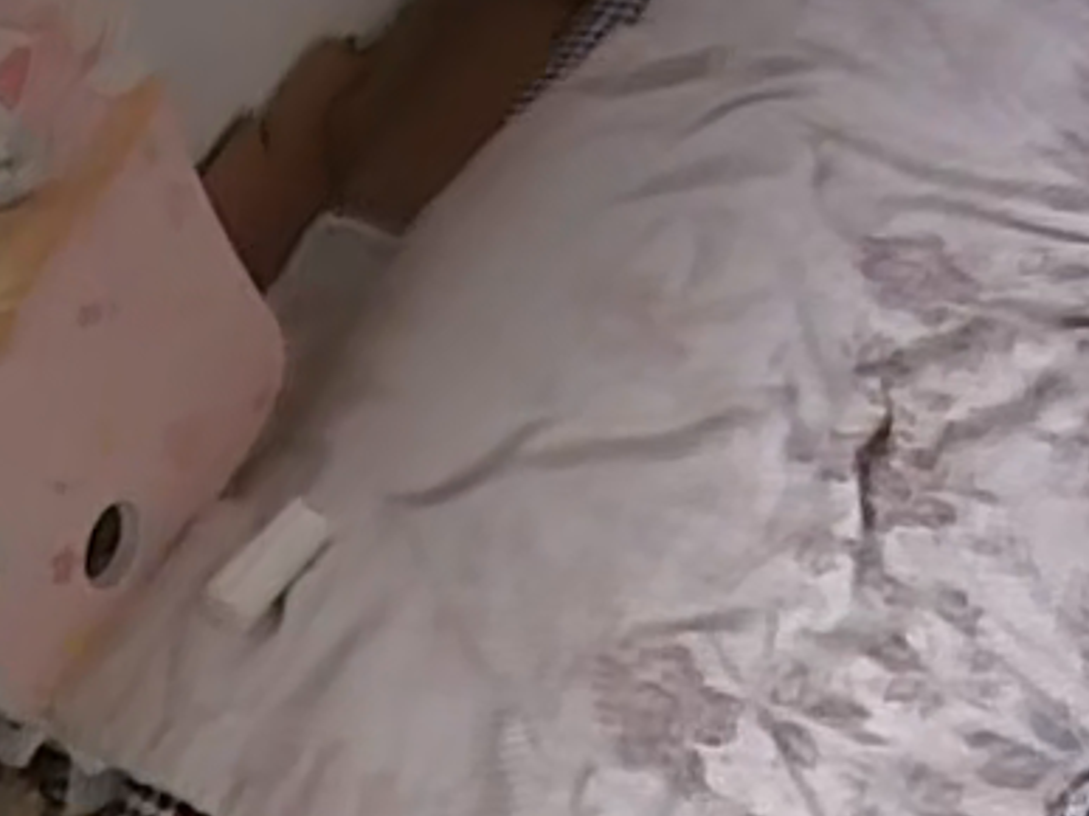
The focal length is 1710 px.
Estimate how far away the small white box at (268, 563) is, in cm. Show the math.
Edge pixels: (219, 616), (322, 514)
Real size ~ 11.6 cm
Size in pixels = sqrt((322 - 219)**2 + (616 - 514)**2) = 145 px
Depth = focal length * real size / size in pixels = 1710 * 11.6 / 145 = 136.8 cm
